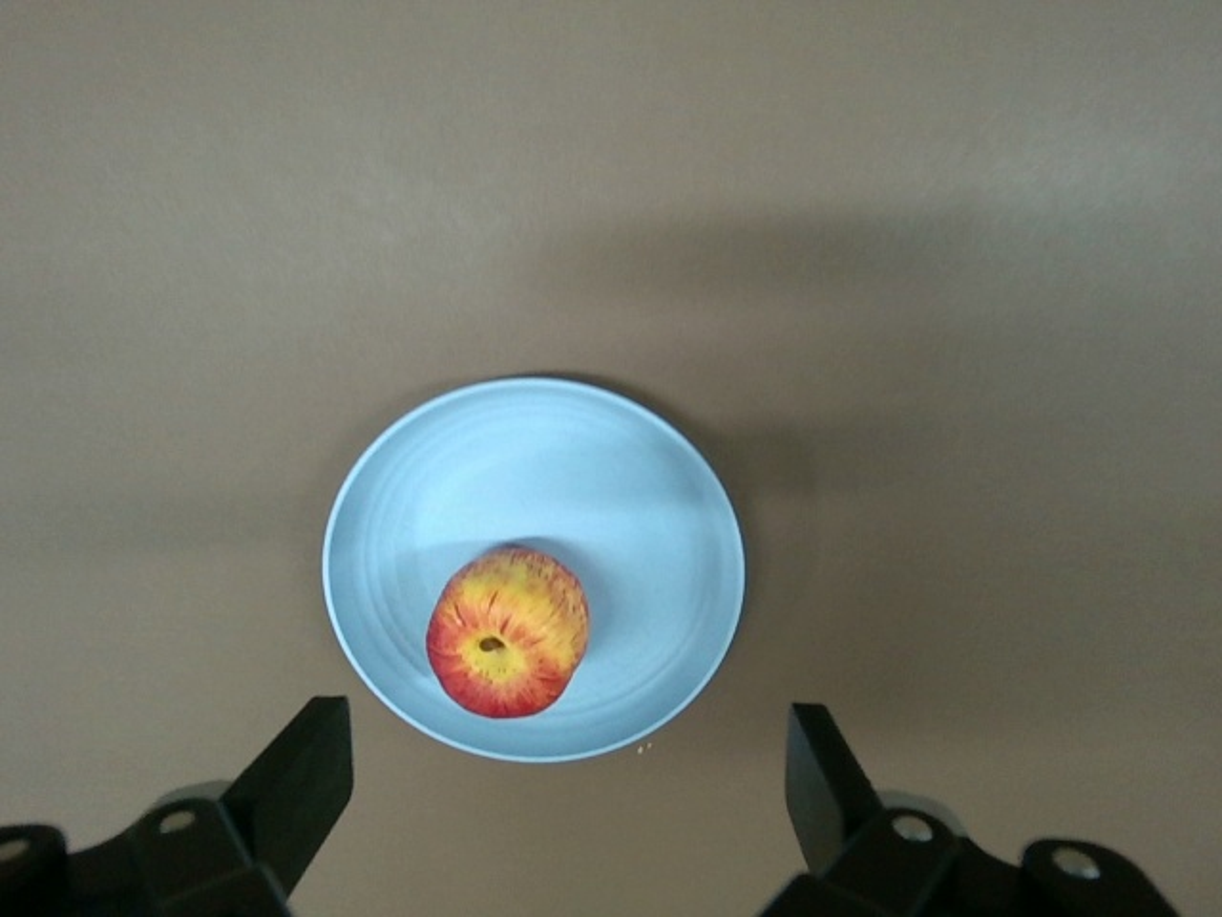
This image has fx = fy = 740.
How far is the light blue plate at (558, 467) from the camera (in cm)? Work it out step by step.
True size ≈ 19.7 cm
Opposite edges: (323, 570), (743, 570)
Size in the image = 743 - 323 = 420 px
Depth = focal length · true size / size in the image = 740 · 19.7 / 420 = 34.7 cm
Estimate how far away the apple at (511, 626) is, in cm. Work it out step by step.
True size ≈ 7.5 cm
Opposite edges: (466, 707), (550, 557)
Size in the image = √((550 - 466)² + (707 - 557)²) = 172 px
Depth = focal length · true size / size in the image = 740 · 7.5 / 172 = 32.3 cm
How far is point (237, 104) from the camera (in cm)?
31.1
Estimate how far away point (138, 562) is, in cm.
37.1
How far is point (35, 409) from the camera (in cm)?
34.7
